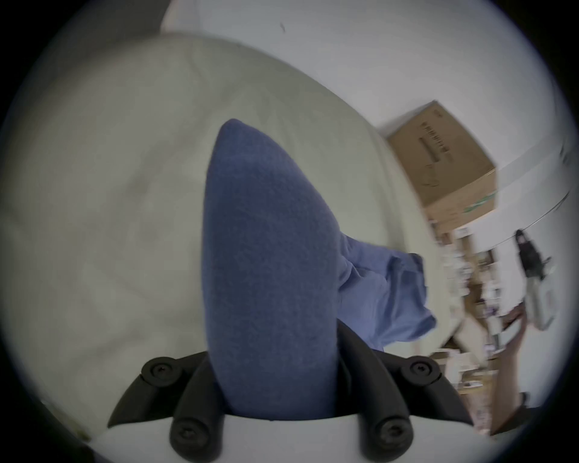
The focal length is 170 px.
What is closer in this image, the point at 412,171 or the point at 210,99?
the point at 210,99

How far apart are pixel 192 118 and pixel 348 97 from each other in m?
0.965

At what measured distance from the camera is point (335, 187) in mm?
271

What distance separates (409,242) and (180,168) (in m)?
0.481

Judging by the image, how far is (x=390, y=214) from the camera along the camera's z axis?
0.363 meters

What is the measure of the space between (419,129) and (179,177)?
1.264 metres

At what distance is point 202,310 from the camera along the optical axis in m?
0.115

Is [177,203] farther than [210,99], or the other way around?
[210,99]

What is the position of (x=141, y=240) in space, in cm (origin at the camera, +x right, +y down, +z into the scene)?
(-12.0, 0.7, 10.6)

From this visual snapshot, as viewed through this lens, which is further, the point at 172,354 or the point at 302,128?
the point at 302,128

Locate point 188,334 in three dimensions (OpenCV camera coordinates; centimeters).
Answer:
(-7.8, 7.8, 10.2)

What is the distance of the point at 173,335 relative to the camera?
9.5 centimetres

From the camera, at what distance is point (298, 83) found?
471mm

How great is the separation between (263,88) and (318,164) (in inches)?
9.78

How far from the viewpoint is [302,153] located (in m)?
0.260

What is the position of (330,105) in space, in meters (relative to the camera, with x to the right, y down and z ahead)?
(0.151, -0.479, 0.519)

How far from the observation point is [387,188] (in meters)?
0.425

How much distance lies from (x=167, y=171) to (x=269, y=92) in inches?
12.82

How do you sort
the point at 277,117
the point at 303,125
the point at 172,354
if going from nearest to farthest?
the point at 172,354 → the point at 277,117 → the point at 303,125

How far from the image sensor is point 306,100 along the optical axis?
403 millimetres

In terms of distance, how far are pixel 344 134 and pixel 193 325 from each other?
0.526 metres

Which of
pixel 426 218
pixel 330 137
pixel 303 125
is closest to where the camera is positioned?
pixel 303 125

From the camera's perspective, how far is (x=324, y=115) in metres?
0.414
